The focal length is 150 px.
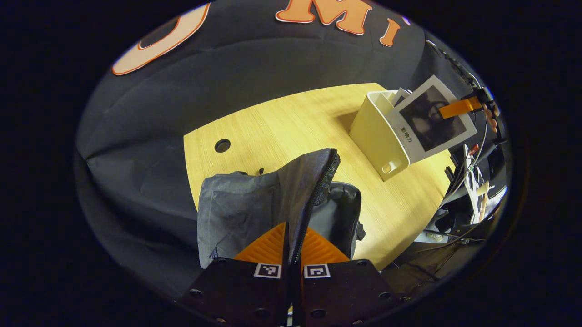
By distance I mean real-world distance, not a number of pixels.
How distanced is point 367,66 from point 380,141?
55.2 cm

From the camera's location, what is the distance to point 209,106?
414 millimetres

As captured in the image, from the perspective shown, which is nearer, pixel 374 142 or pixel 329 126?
pixel 374 142

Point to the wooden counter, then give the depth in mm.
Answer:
(282, 131), 488 mm

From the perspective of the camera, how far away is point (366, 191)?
397mm

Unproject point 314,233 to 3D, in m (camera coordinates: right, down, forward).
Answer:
(0.021, 0.067, 0.115)

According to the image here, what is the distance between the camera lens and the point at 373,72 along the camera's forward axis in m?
0.58

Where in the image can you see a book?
(432,120)

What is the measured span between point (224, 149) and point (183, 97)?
251mm

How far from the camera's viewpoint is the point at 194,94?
32.6 cm

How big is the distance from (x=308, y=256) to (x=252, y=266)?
0.131 ft

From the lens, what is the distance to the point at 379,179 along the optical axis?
16.48 inches

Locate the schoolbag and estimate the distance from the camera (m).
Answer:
[254,209], 0.337 m

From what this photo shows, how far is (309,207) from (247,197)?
0.890 feet

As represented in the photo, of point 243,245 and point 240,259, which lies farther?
point 243,245

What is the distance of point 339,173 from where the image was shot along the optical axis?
422 mm

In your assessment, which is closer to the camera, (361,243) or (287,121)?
(361,243)

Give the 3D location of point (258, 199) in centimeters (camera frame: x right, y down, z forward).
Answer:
(-8.0, 9.2, 34.9)

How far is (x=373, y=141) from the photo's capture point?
395 millimetres

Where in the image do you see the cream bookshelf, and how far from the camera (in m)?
(377,136), 0.366 m

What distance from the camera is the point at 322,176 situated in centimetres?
12.2
